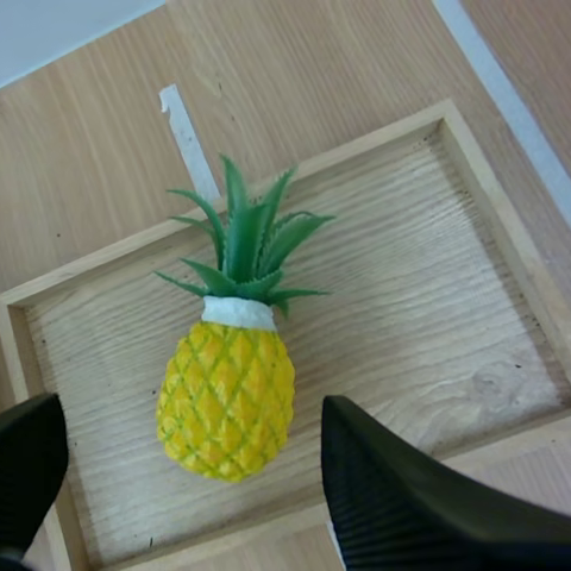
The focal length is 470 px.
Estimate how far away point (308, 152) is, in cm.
25.6
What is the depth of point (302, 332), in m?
0.23
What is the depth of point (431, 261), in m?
0.23
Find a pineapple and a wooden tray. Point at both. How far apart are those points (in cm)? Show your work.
Pineapple: pixel (226, 395), depth ≈ 17.6 cm
Wooden tray: pixel (446, 330), depth ≈ 21.9 cm
Gap across the image ≈ 10.5 cm
Depth gap = 21.9 - 17.6 = 4.3 cm
Straight-line distance = √(gap across the image² + depth gap²) = √(10.5² + 4.3²) = 11.3 cm
